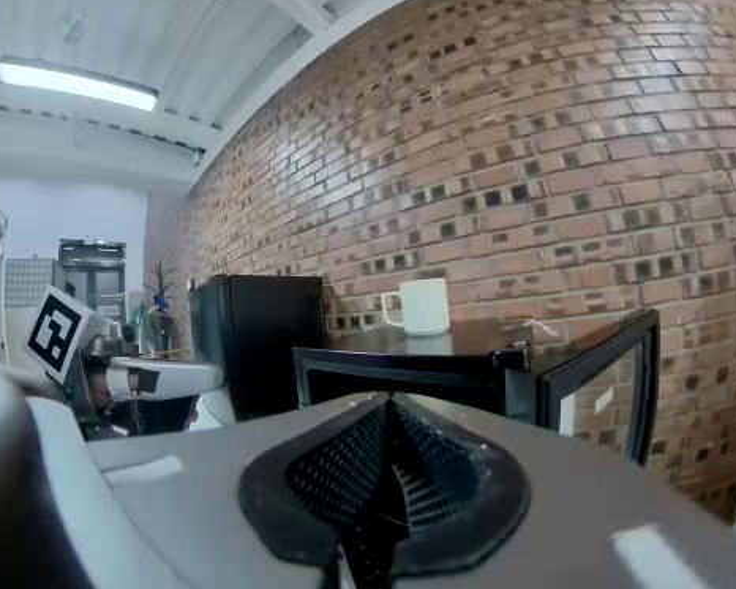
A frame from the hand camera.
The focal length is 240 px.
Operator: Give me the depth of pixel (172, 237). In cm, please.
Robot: 250.0 cm
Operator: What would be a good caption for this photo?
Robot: A robot gripper faces a mug resting on a black appliance beside a brick wall.
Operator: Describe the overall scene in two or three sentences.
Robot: A dark, mesh-textured gripper points toward a black appliance with its door open, and a pale mug sits on top of it. A brick wall runs along the right side, with a black fridge-like cabinet standing further back. On the left there is a robotic device with a black-and-white square marker, under a ceiling light.
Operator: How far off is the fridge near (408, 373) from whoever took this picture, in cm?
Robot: 28.4 cm
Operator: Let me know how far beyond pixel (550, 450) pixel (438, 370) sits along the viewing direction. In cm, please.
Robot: 20.3 cm
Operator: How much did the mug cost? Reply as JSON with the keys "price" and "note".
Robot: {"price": null, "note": "The price of the mug can't be told from the photo."}
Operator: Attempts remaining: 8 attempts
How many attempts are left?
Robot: There are 8 attempts left.
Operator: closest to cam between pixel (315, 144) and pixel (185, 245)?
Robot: pixel (315, 144)
